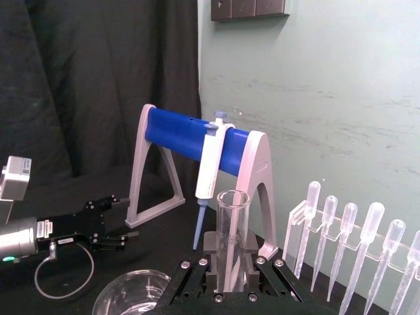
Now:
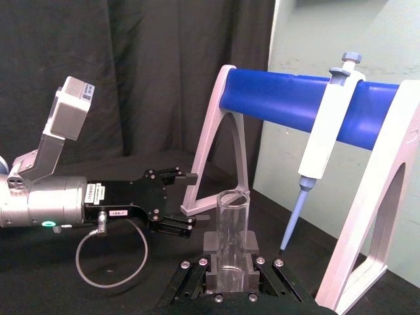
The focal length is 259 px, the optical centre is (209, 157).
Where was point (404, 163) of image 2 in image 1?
[262, 183]
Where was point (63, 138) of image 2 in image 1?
[12, 200]
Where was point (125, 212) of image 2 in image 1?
[71, 239]
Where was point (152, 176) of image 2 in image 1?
[91, 207]
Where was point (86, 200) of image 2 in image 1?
[37, 236]
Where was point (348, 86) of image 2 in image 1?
[218, 136]
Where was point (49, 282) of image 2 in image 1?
[14, 302]
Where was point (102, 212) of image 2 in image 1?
[52, 243]
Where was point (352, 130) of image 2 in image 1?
[227, 163]
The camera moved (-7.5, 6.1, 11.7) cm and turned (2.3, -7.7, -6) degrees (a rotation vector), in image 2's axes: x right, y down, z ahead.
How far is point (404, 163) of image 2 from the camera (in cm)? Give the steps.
Match in image 1: (262, 183)
Lens distortion: small
Corrected for the turn = (262, 183) rotated by (-2.3, 7.7, 6) degrees = (296, 202)
Disparity in x = 296 - 404 = -108 px
Pixels from centre = 296 - 209 = 87 px
Depth = (focal length * move right - pixels from centre * move ahead) / disparity = (259 * (-7.5) - 87 * 11.7) / (-108) = (-1942.5 - 1017.9) / (-108) = -2960.4 / (-108) = 27.4 cm
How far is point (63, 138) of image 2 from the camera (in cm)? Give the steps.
Match in image 1: (12, 200)
Lens distortion: small
Corrected for the turn = (12, 200) rotated by (-2.3, 7.7, 6) degrees = (58, 189)
Disparity in y = 189 - 138 = 51 px
Pixels from centre = 189 - 157 = 32 px
Depth = (focal length * move down - pixels from centre * move ahead) / disparity = (259 * 6.1 - 32 * 11.7) / 51 = (1579.9 - 374.4) / 51 = 1205.5 / 51 = 23.6 cm
